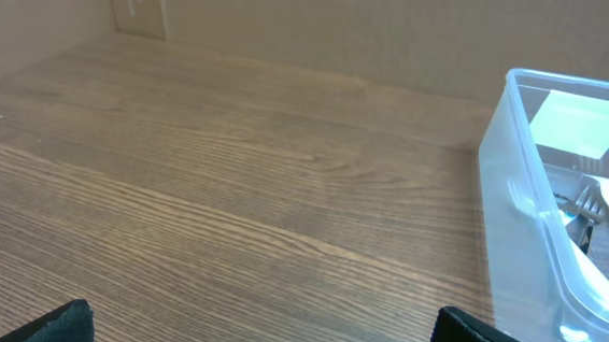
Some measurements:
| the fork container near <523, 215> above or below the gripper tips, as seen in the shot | above |
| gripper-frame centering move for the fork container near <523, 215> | 181mm right, 48mm down |
